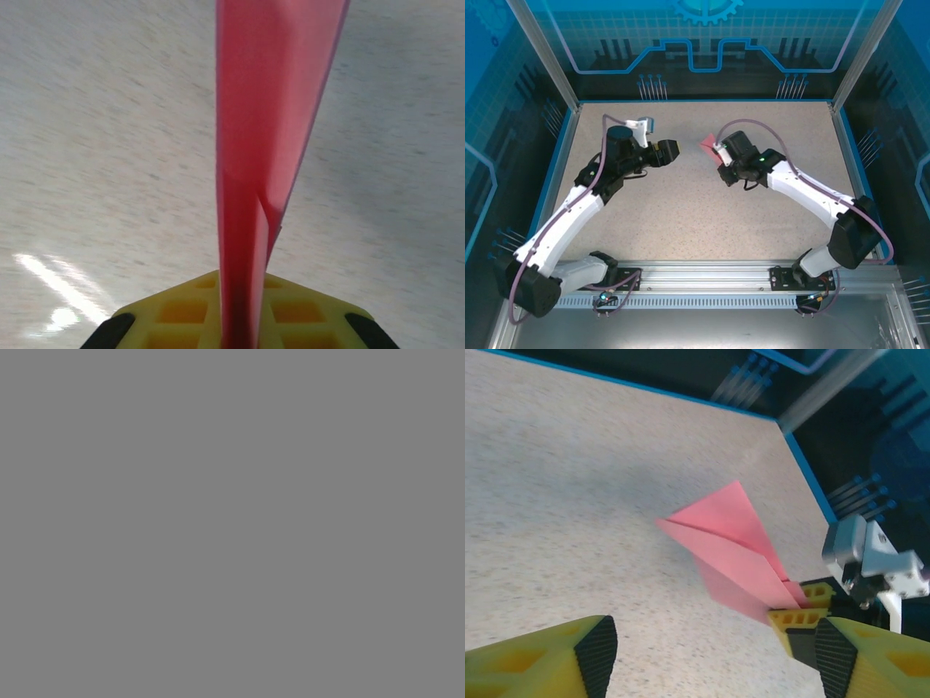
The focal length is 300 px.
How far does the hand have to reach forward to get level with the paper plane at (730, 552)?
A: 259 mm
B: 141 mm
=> B: 141 mm
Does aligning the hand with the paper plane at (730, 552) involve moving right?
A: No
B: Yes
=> B: Yes
